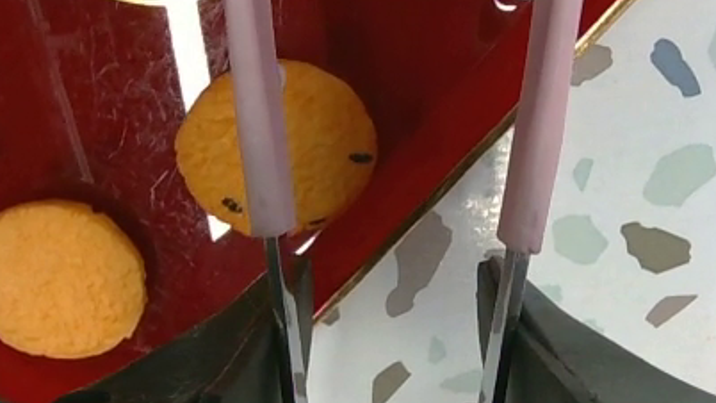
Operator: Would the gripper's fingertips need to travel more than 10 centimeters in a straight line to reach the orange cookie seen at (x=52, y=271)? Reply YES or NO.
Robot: NO
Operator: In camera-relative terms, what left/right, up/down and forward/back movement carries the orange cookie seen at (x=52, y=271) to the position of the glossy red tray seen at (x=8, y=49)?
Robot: 0.3 centimeters to the left, 4.9 centimeters up, 1.4 centimeters back
